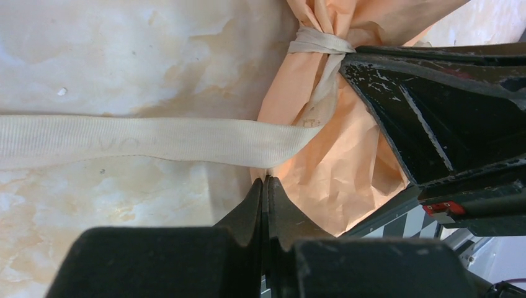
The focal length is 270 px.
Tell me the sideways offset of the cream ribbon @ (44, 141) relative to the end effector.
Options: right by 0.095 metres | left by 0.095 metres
left by 0.095 metres
